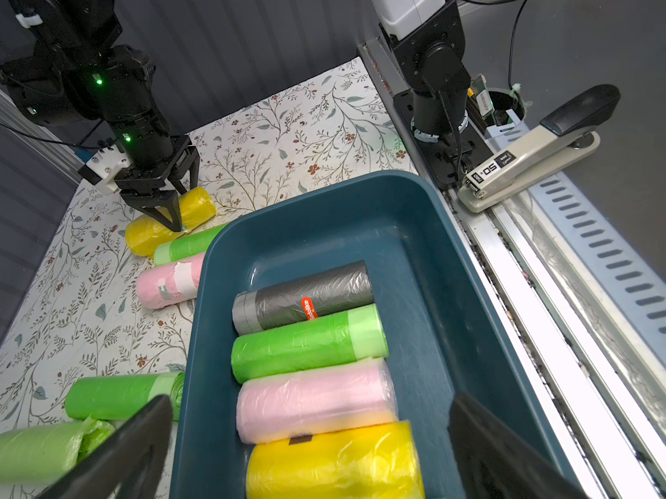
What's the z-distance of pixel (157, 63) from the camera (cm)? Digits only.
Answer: 53.0
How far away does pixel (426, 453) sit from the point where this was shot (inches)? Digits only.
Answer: 8.9
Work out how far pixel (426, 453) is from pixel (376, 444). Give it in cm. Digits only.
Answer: 5.3
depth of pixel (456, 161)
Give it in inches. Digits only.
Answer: 14.0
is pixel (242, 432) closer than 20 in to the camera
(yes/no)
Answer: Yes
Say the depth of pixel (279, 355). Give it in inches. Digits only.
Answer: 9.9
